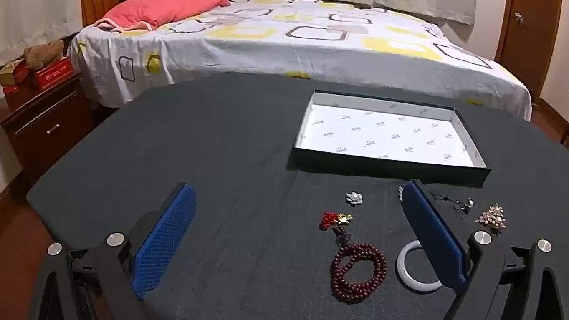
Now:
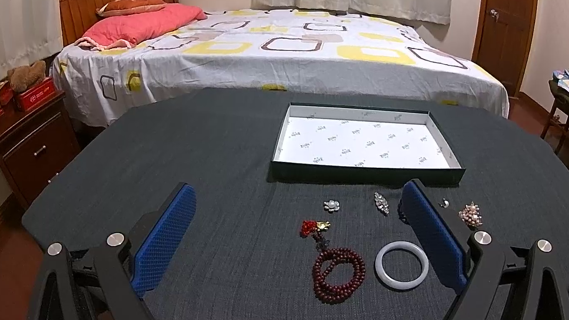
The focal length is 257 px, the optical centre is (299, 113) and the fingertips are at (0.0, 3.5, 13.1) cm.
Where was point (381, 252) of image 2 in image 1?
[403, 250]
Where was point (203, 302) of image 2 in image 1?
[211, 294]
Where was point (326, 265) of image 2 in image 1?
[345, 261]
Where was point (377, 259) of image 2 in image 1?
[399, 257]
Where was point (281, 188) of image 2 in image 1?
[302, 177]
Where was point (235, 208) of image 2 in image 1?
[253, 195]
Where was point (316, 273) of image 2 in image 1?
[335, 270]
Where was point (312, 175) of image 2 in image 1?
[334, 165]
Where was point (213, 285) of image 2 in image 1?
[223, 276]
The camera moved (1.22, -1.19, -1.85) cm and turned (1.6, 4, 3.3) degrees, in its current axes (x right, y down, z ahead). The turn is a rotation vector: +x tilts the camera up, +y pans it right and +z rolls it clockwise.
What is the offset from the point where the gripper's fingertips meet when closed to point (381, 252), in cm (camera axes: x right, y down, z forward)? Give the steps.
Same point in image 1: (403, 250)
Lens distortion: too large to triangulate
Estimated depth ≈ 26.9 cm
Right of the camera ≈ 10.0 cm
Down from the camera ≈ 17.0 cm
From the fingertips = (right, down, depth) − fingertips = (10.0, 17.0, 26.9) − (0.0, 3.5, 13.1) = (10.0, 13.5, 13.8) cm
If I closed now, would that point be between the fingertips? no
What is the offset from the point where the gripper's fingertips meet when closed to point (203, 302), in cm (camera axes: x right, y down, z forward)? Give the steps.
Same point in image 1: (211, 294)
Lens distortion: too large to triangulate
Estimated depth ≈ 20.8 cm
Right of the camera ≈ -10.5 cm
Down from the camera ≈ 20.7 cm
From the fingertips = (right, down, depth) − fingertips = (-10.5, 20.7, 20.8) − (0.0, 3.5, 13.1) = (-10.5, 17.2, 7.7) cm
If I closed now, would that point be between the fingertips? no
